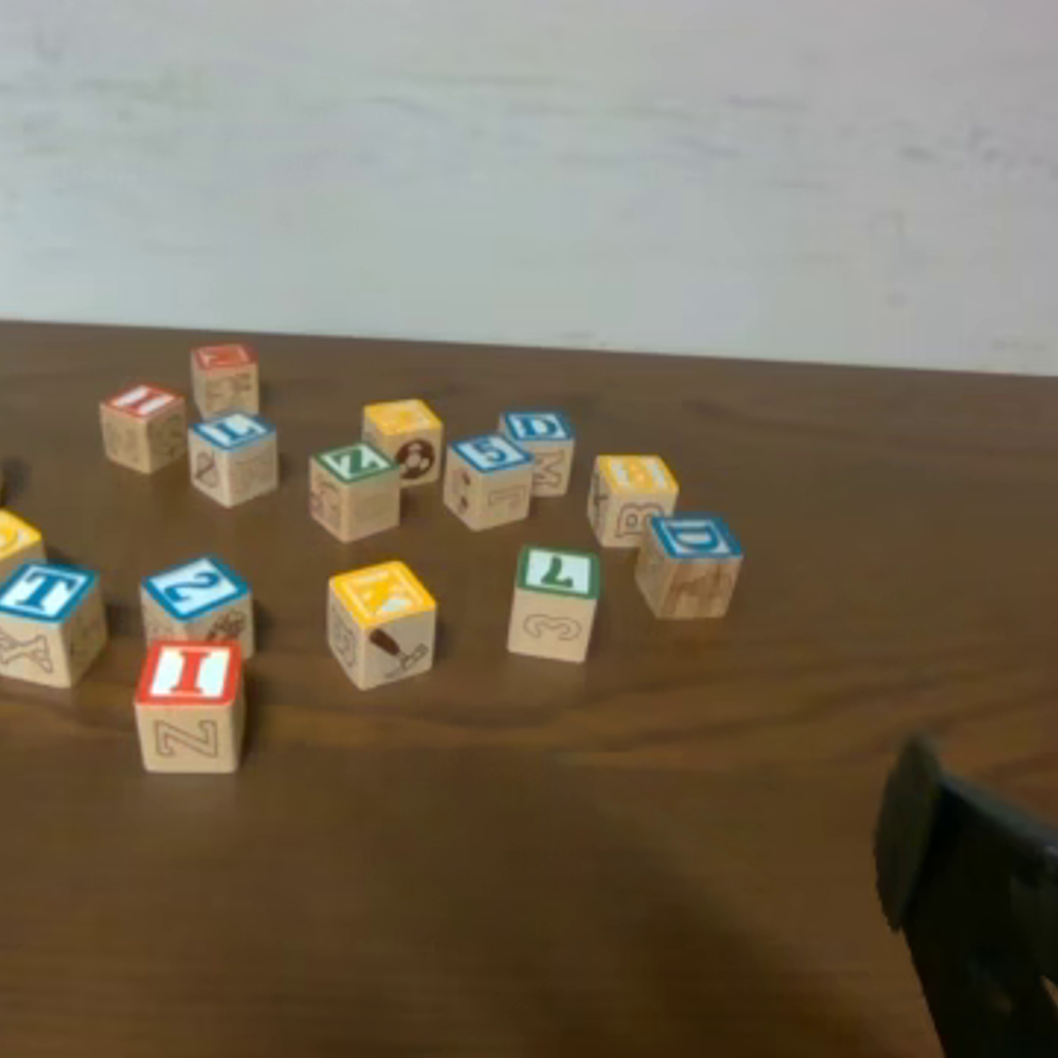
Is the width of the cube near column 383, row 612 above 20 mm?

Yes.

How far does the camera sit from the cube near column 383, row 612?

329 mm.

